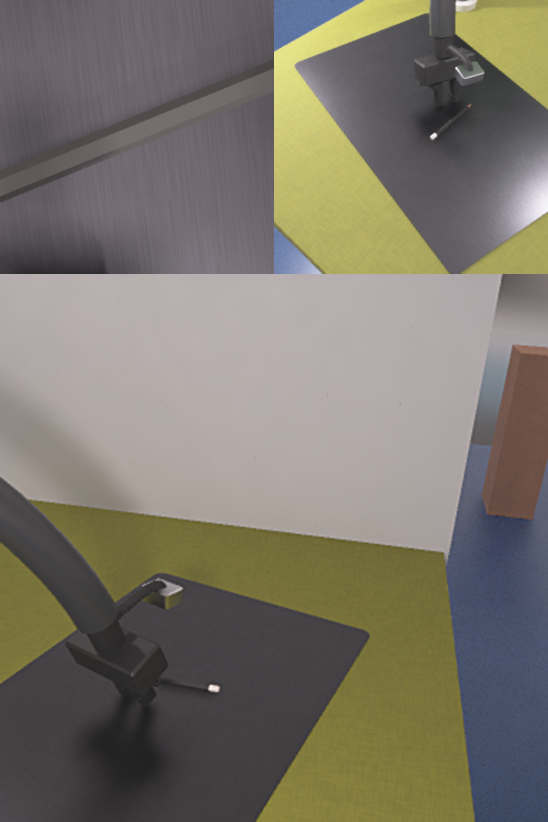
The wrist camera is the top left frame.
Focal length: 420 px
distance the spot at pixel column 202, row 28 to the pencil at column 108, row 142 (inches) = 1.8
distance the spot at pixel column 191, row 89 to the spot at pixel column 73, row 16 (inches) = 1.6
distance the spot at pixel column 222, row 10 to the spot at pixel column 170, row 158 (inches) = 1.8
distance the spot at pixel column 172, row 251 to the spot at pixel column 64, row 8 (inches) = 3.1
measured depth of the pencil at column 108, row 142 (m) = 0.119
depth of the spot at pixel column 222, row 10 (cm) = 13.6
